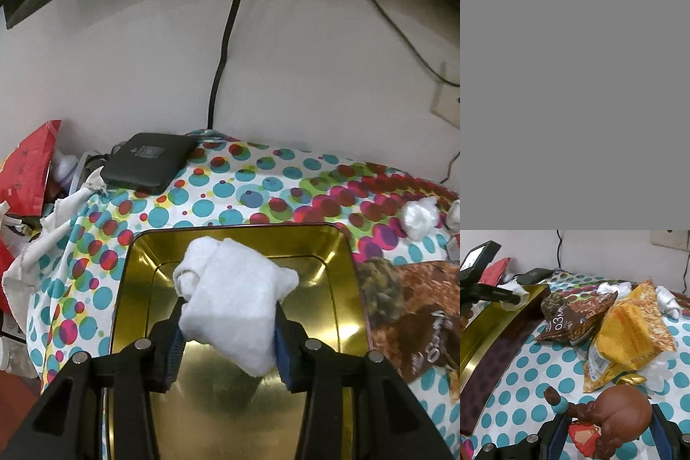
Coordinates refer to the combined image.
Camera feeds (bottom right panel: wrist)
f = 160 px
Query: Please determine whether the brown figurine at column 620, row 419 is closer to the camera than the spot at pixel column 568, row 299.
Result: yep
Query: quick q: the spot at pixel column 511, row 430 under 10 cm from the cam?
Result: nope
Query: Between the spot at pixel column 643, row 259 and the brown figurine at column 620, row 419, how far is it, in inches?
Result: 15.0
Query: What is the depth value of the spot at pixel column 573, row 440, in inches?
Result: 3.6
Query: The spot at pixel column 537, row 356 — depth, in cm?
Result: 26.3
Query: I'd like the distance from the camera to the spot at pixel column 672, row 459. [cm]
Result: 4.8
